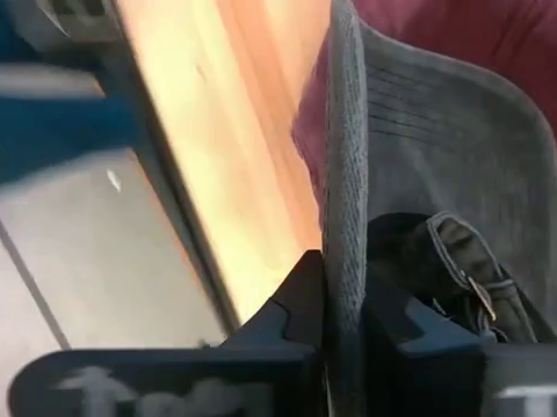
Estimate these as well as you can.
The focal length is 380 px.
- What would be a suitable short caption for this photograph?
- Gripper holding grey fabric indoors
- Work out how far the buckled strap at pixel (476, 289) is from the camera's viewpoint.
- 14.0cm
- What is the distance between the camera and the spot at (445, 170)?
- 16.4cm
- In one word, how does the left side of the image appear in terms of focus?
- Blurry
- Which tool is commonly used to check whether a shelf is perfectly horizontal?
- A spirit level
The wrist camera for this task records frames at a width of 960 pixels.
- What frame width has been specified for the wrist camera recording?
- The specified frame width is 960 pixels.
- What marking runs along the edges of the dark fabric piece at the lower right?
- Lighter contrasting stitching
